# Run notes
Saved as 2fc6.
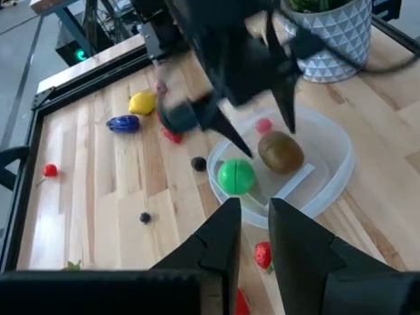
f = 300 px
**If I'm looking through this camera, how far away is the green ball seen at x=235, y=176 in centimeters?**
37.5 cm

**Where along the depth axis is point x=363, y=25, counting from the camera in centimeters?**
40.8 cm

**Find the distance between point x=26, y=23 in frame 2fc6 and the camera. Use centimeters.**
430.2 cm

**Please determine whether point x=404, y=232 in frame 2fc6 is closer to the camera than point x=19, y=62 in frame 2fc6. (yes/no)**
yes

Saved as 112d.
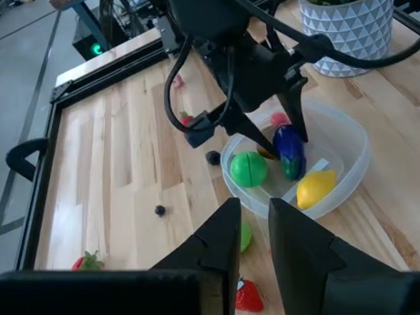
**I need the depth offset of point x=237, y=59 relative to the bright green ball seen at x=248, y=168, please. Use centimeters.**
-8.2 cm

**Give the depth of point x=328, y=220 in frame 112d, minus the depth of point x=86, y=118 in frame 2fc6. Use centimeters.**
-33.1 cm

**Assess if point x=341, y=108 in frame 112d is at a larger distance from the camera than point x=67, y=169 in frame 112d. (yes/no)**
no

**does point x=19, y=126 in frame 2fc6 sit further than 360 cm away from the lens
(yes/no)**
no

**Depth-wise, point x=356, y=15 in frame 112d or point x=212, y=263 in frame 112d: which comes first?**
point x=212, y=263 in frame 112d

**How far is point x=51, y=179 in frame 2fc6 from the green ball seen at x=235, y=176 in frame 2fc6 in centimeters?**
39.8 cm

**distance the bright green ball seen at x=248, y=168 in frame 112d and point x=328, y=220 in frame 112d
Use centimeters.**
11.4 cm

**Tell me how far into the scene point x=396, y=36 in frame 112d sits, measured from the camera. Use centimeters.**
47.6 cm

